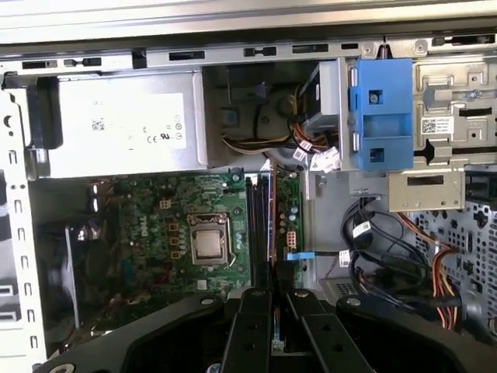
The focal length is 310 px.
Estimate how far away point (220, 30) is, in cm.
22.1
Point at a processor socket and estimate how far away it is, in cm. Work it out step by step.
Pixel: (210, 228)
Endpoints: (208, 214), (211, 264)
Size in the image = sqrt((211 - 208)^2 + (264 - 214)^2) = 50 px
Physical size ≈ 6.5 cm
Depth = focal length * physical size / size in the image = 310 * 6.5 / 50 = 40.3 cm
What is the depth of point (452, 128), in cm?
23.6
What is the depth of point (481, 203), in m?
0.26
